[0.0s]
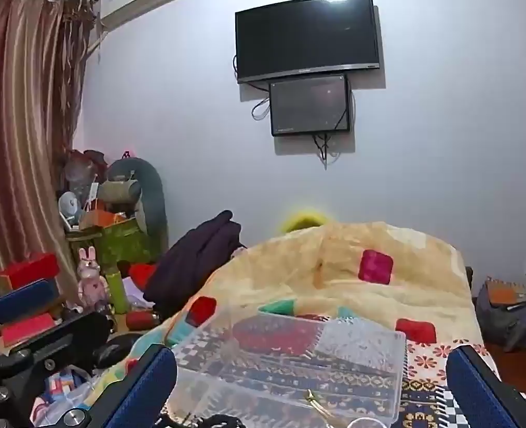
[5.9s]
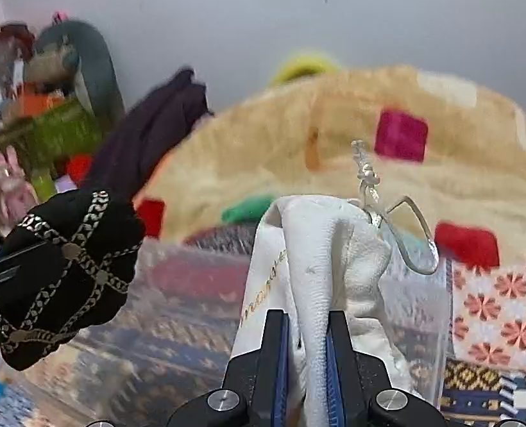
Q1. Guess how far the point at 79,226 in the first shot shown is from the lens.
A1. It's roughly 5.4 feet from the lens.

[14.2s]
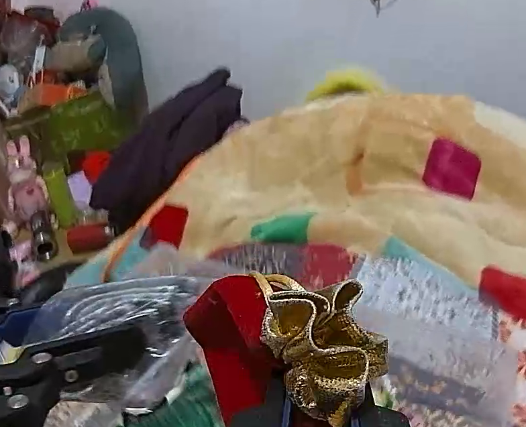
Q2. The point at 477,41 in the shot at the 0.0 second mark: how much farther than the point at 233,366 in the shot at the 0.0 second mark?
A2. Around 2.5 feet deeper.

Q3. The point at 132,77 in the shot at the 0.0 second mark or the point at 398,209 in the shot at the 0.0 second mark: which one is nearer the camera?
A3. The point at 398,209 in the shot at the 0.0 second mark is closer to the camera.

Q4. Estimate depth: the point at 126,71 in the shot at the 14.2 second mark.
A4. The camera is 5.4 feet from the point at 126,71 in the shot at the 14.2 second mark.

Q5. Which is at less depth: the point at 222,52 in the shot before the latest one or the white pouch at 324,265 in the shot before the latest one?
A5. the white pouch at 324,265 in the shot before the latest one

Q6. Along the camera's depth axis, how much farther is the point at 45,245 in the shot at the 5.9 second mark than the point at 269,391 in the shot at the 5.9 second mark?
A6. I'd say 0.2 feet.

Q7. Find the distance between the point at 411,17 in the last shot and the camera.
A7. Its depth is about 4.0 feet.

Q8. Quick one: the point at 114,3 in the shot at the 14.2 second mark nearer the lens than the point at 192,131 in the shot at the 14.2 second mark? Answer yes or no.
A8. no

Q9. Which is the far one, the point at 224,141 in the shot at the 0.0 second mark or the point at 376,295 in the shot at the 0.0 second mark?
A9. The point at 224,141 in the shot at the 0.0 second mark, by depth.

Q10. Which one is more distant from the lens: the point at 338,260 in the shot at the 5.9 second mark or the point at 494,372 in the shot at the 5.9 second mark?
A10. I'd go with the point at 494,372 in the shot at the 5.9 second mark.

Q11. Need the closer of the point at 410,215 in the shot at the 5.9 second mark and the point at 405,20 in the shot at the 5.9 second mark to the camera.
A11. That would be the point at 410,215 in the shot at the 5.9 second mark.

